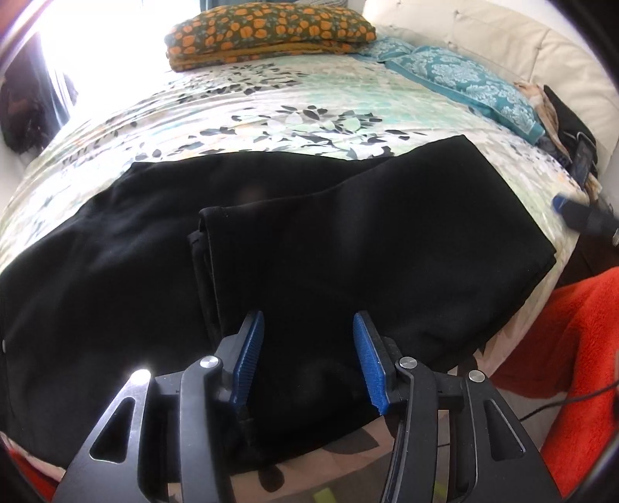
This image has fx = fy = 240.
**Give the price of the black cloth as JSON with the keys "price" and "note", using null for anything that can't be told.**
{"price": null, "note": "The price can't be told from the photo."}

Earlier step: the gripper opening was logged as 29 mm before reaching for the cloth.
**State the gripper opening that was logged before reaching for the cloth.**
The gripper opening was logged as 29 mm.

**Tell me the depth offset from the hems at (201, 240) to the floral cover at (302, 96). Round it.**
27 cm

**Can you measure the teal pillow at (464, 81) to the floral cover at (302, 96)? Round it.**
59 cm

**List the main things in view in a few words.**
Black cloth, patterned bedding, pillows, headboard, gripper jaws, red-orange fabric

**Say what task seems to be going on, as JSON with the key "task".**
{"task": "folding a black cloth on a bed"}

